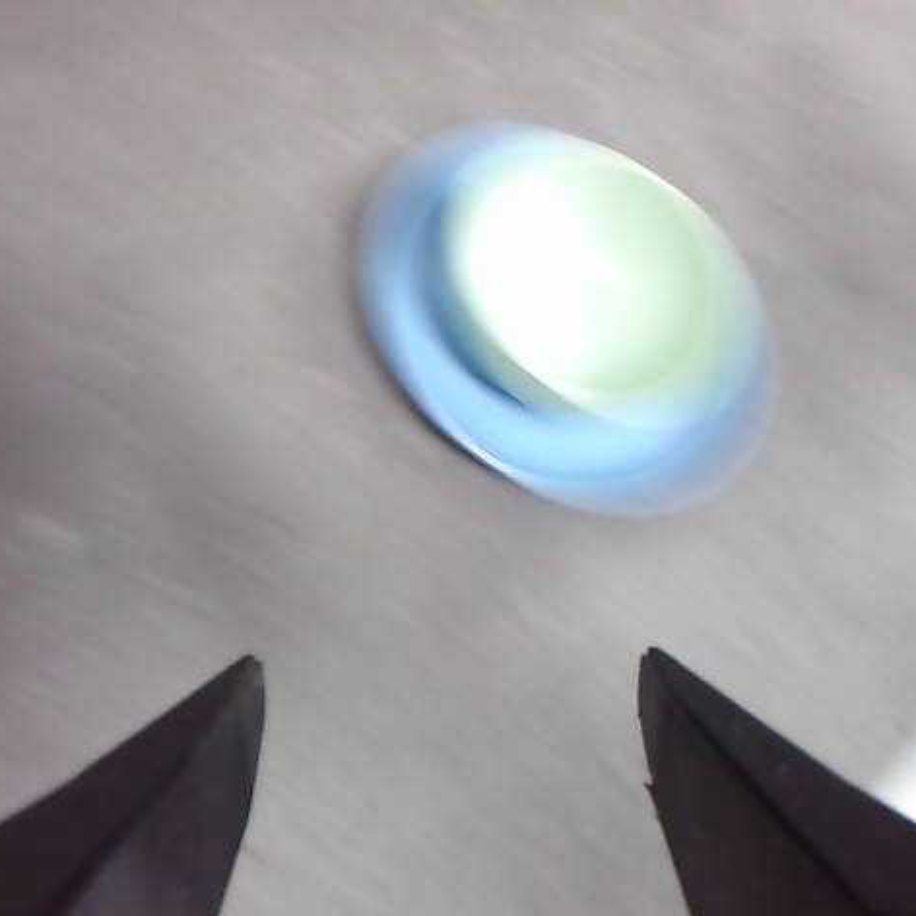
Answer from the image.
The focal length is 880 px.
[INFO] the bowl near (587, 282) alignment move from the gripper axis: right by 67 mm and up by 1 mm
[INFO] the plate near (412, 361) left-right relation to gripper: left
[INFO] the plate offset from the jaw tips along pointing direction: 274 mm
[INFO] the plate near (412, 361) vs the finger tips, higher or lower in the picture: higher
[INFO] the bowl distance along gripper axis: 353 mm
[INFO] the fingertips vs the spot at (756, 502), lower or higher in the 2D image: lower
